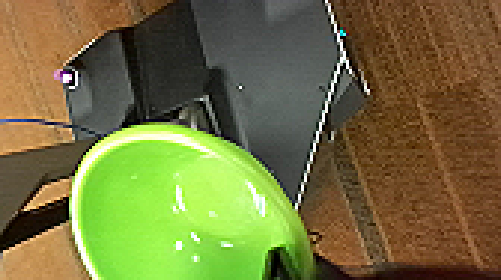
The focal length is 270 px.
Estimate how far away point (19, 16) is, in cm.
108.6
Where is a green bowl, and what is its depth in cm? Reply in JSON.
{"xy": [180, 201], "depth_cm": 16.0}
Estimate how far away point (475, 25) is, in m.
0.576
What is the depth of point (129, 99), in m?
0.584
